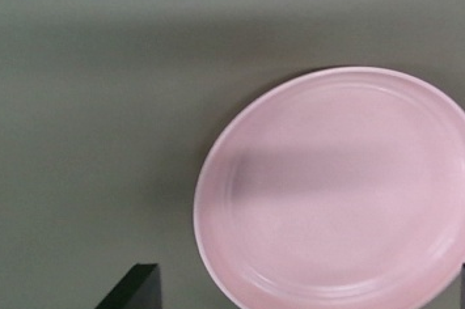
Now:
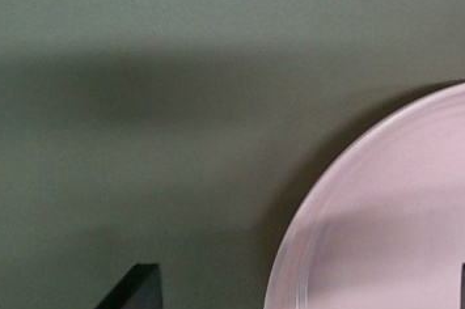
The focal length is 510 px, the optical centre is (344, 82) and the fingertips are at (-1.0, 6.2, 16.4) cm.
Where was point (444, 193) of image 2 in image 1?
[329, 142]
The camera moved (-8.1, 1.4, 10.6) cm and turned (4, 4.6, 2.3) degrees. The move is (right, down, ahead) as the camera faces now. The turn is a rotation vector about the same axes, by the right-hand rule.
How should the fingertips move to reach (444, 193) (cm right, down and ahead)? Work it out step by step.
In image 1: (329, 142)
Lens distortion: small
With the camera's turn undone = (329, 142) rotated by (-4, -4.6, -2.3) degrees = (291, 180)
Disparity in x = 291 - 444 = -153 px
Pixels from centre = 291 - 344 = -53 px
Depth = (focal length * move right - pixels from centre * move ahead) / disparity = (510 * (-8.1) - (-53) * 10.6) / (-153) = (-4131 - (-561.8)) / (-153) = -3569.2 / (-153) = 23.3 cm
Right of the camera = (x - centre x) * depth / focal length = (444 - 344) * 23.3 / 510 = 4.6 cm
Down from the camera = (y - centre y) * depth / focal length = (193 - 82) * 23.3 / 510 = 5.1 cm
Offset = (right, down, depth) - fingertips = (4.6, 5.1, 23.3) - (-1.0, 6.2, 16.4) = (5.6, -1.1, 6.9) cm
If I closed now, would that point be between the fingertips? no
